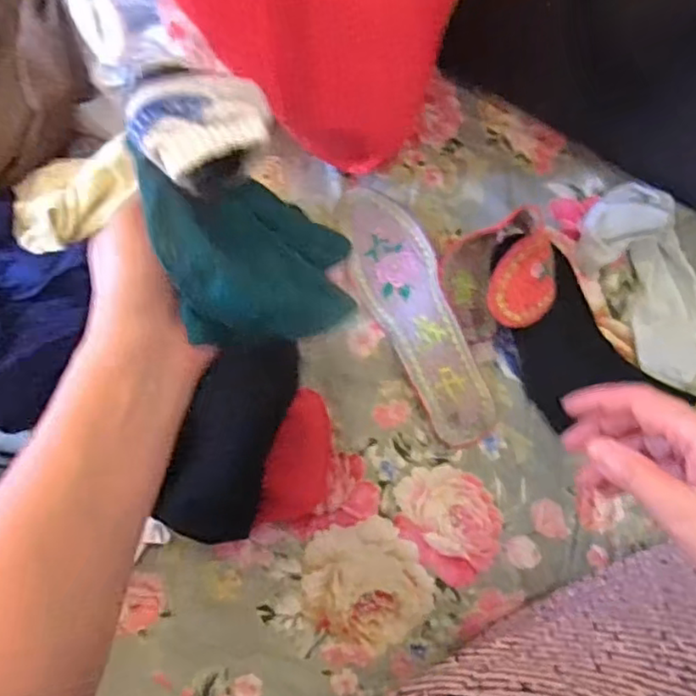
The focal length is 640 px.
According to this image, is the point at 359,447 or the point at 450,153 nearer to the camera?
the point at 359,447

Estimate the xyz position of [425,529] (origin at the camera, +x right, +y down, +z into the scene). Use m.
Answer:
(0.061, 0.141, 0.489)

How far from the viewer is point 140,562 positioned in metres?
0.495

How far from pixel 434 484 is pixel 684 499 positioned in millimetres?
230

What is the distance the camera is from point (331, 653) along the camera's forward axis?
48.2cm

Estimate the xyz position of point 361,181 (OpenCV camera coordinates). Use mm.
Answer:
(13, -147, 564)

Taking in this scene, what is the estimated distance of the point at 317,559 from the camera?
49.0cm

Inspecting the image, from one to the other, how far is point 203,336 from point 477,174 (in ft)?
1.105

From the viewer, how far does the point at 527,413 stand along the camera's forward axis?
1.638 feet

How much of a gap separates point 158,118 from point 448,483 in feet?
1.102

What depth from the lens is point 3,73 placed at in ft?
1.845

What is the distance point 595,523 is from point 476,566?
10.4 cm

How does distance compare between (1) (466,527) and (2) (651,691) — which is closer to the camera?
(2) (651,691)

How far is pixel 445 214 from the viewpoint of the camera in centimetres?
55.3

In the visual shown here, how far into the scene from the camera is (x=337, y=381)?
0.518m

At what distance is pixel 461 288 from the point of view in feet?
1.704

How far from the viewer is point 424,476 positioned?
1.629ft

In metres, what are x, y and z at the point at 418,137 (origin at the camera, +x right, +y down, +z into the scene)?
(0.064, -0.190, 0.572)

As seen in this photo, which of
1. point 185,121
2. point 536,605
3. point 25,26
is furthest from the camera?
point 25,26

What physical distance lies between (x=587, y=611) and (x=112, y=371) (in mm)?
342

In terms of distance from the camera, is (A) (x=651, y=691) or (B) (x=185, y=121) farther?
(A) (x=651, y=691)

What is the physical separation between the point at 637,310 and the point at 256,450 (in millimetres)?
325

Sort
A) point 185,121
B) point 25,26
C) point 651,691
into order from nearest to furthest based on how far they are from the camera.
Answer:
point 185,121
point 651,691
point 25,26
